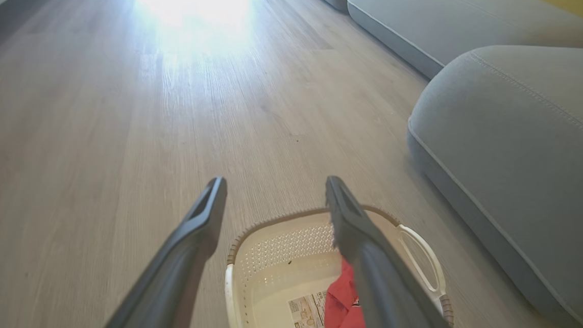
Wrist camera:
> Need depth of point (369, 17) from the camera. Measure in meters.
1.345
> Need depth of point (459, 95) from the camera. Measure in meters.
0.531
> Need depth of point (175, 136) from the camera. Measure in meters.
0.729
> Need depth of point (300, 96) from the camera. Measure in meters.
0.944
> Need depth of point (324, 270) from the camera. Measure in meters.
0.512
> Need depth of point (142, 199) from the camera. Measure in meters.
0.582
